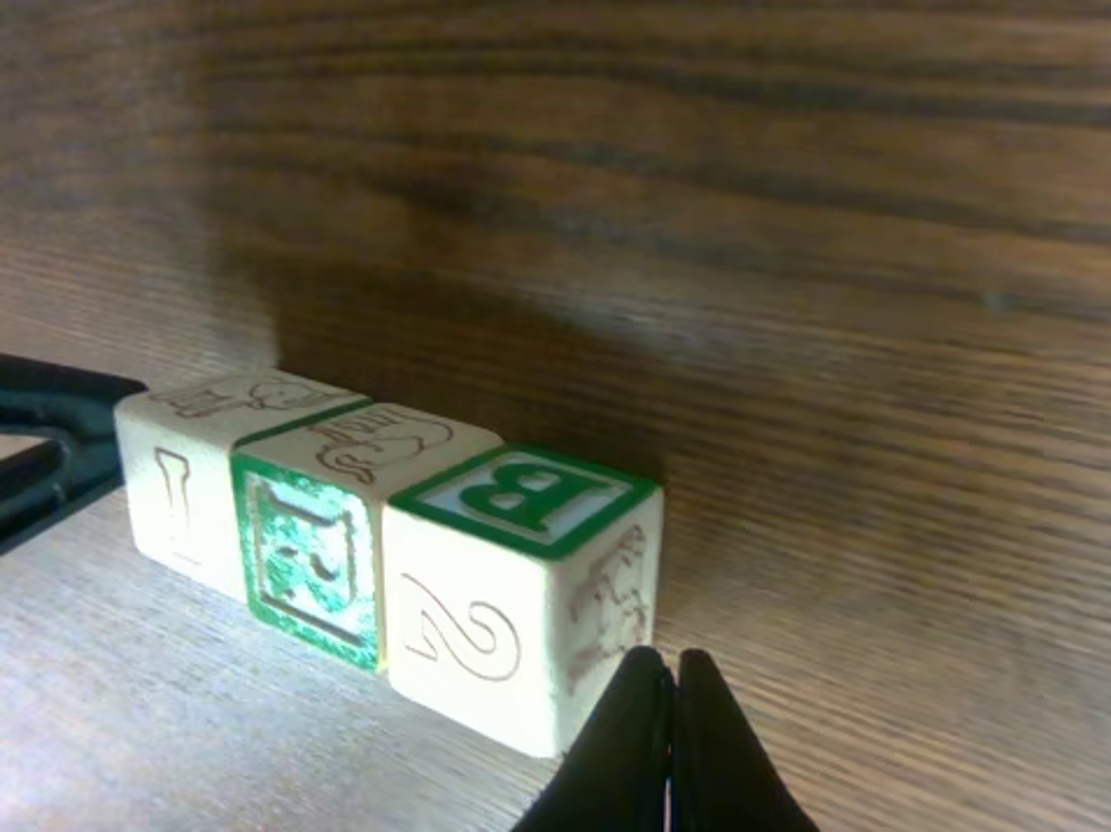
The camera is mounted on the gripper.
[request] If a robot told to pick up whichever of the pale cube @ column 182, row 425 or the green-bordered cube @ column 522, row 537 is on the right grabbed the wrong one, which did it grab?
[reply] the pale cube
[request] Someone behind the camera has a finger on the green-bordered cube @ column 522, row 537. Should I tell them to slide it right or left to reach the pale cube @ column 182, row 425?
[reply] left
